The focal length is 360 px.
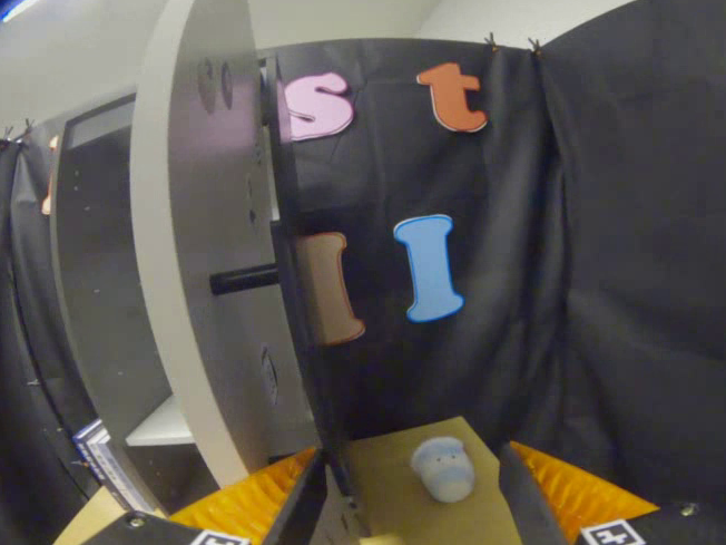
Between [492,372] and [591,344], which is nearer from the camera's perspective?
[591,344]

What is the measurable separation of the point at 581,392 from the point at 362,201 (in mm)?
915

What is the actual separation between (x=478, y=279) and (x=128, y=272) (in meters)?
0.845

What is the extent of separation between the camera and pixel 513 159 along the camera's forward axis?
915mm

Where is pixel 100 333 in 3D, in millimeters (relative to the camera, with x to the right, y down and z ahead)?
(-439, 96, 481)

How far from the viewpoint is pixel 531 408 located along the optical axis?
0.989 metres

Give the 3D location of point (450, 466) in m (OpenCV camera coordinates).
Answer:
(0.165, 0.442, 0.616)

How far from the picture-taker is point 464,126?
91.0 centimetres

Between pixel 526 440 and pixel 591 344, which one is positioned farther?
pixel 526 440

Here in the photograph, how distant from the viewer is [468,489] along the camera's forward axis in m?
0.580

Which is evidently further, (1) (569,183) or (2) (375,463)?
(1) (569,183)

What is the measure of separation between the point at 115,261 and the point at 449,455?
0.800m

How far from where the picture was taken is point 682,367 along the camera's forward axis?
0.543 meters

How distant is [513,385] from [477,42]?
1.241m

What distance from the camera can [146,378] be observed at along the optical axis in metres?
0.591

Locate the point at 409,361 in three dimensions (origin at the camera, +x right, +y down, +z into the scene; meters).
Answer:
(0.123, 0.276, 0.956)

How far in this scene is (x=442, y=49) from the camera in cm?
89.2

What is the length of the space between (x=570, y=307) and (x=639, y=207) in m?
0.408

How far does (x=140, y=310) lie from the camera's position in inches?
25.49

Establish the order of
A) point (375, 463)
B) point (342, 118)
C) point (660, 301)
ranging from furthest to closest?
point (342, 118) → point (375, 463) → point (660, 301)

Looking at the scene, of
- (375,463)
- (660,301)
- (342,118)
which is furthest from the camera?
(342,118)

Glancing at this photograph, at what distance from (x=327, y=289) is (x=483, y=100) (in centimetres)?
75.3

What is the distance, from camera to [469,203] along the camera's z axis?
92.9 centimetres
